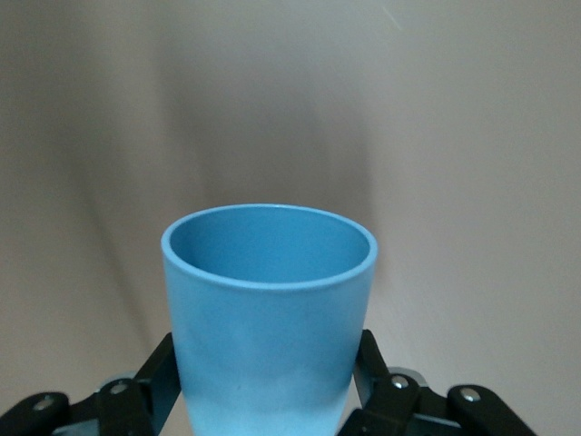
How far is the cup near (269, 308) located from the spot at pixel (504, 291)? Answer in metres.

0.173 meters

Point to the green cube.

not in view

